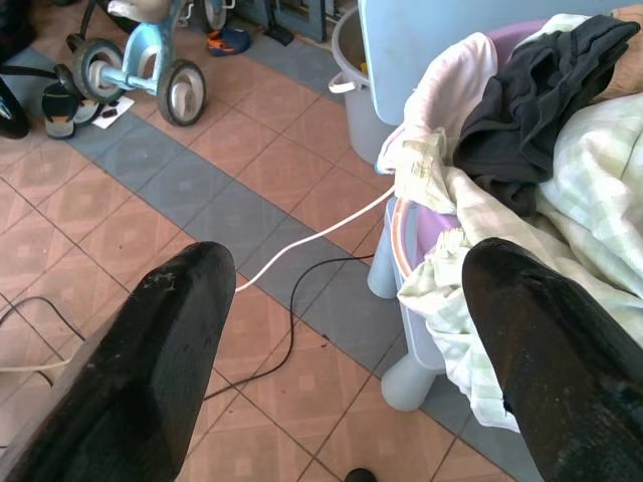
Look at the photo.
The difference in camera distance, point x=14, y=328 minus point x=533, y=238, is 0.654 metres.
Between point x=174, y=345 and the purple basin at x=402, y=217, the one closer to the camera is point x=174, y=345.
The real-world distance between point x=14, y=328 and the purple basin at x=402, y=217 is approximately 0.965 metres.
